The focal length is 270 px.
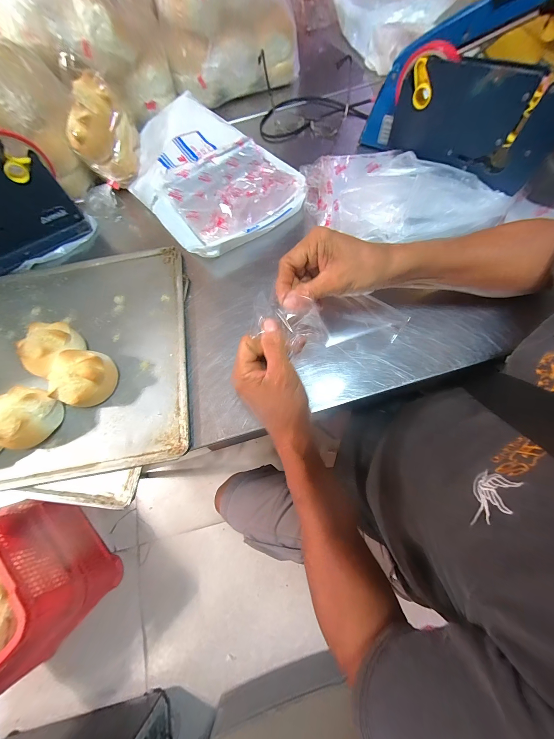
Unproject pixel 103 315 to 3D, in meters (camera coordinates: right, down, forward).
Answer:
(-0.260, -0.081, 0.403)

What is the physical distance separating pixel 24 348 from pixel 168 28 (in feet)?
1.936

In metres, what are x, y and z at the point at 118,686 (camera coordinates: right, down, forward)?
(-0.473, 0.946, 0.805)

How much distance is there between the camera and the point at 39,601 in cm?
63.9

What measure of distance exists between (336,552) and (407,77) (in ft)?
2.006

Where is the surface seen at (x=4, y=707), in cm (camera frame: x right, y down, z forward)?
(-80.3, 99.6, 79.6)

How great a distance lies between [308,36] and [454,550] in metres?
1.011

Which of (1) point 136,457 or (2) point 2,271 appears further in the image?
(2) point 2,271

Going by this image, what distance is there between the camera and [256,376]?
27.6cm

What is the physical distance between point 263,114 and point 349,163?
0.777 ft

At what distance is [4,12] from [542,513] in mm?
854

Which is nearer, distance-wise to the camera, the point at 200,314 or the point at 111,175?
the point at 200,314

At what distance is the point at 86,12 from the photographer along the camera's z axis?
0.393m

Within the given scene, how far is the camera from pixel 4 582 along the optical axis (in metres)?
0.626

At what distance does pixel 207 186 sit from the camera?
0.461 metres

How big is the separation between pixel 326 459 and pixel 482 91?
0.539m

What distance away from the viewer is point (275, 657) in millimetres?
792

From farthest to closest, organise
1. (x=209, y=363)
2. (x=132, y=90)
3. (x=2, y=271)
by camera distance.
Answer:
1. (x=132, y=90)
2. (x=2, y=271)
3. (x=209, y=363)

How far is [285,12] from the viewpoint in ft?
1.566

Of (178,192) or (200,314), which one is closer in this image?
(200,314)

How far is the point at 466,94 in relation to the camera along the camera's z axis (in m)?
0.341

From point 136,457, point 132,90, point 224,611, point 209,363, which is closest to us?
point 136,457

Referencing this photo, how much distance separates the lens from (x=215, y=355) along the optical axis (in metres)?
0.375
